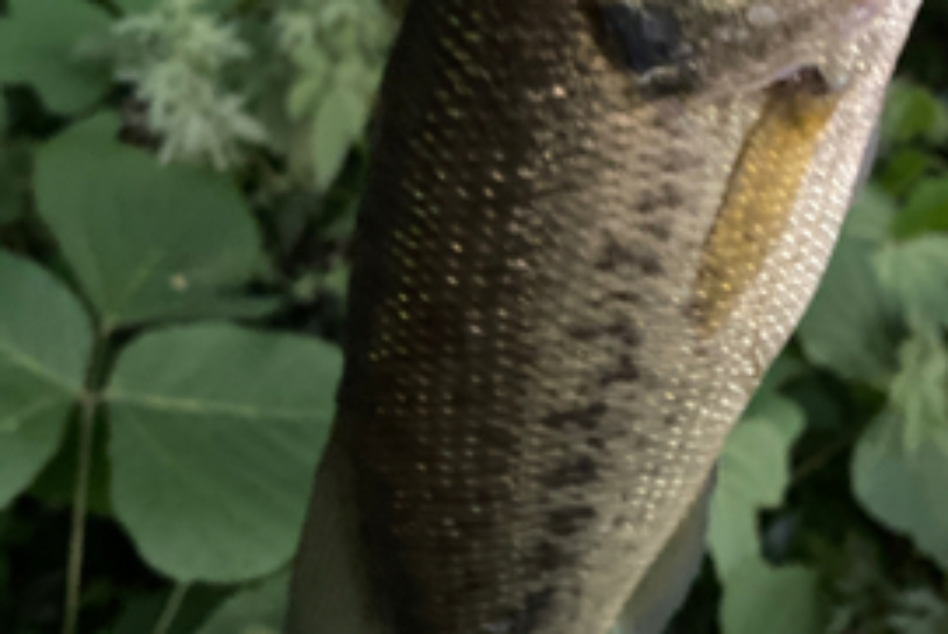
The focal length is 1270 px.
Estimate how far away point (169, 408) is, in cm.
28.4
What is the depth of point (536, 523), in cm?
20.8
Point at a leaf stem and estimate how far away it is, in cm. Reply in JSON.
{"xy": [82, 488], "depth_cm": 29.1}
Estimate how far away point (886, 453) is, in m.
0.395
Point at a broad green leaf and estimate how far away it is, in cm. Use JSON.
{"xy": [218, 446], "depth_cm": 27.9}
